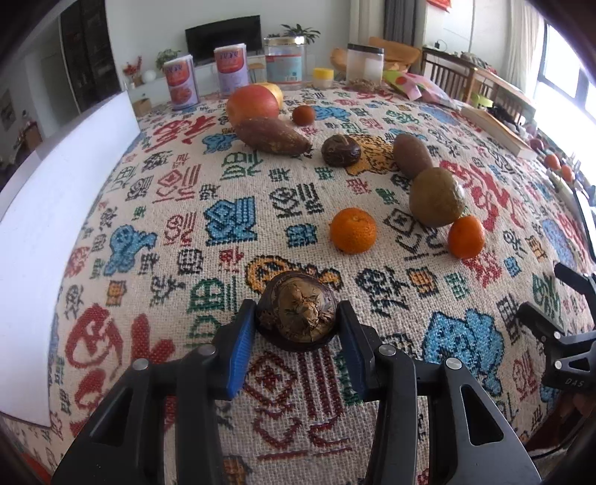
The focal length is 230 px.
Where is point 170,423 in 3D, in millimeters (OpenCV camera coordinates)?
(-69, 98, 86)

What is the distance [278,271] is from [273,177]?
0.10m

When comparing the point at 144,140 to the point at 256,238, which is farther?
the point at 144,140

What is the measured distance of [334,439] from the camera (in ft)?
0.28

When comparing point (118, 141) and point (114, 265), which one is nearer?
point (114, 265)

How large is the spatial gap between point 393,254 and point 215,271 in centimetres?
12.5

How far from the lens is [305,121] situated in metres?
0.27

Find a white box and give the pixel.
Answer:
(48, 238)

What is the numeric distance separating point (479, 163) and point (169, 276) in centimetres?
40.1

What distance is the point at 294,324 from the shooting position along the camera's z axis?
0.10m

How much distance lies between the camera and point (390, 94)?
41.4 centimetres

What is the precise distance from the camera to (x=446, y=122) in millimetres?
334

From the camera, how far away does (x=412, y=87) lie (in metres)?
0.37

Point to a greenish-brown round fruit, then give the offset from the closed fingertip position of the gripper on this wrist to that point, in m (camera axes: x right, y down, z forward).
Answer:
(437, 197), offset (0.102, -0.071, 0.010)

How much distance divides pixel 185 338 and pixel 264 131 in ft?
0.65

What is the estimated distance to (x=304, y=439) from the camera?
8.7 centimetres

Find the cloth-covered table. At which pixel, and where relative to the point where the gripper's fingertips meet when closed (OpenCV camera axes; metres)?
[261, 209], offset (-0.027, -0.066, 0.053)

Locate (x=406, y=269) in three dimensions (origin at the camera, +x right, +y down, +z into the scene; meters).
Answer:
(0.077, 0.015, 0.145)

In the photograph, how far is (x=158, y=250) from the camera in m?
0.16

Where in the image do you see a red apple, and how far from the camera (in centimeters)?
(252, 104), 22.7 centimeters

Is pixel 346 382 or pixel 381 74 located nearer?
pixel 346 382

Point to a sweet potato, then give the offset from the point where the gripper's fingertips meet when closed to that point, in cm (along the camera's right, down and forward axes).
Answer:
(272, 135), offset (-2.2, -14.7, 8.1)
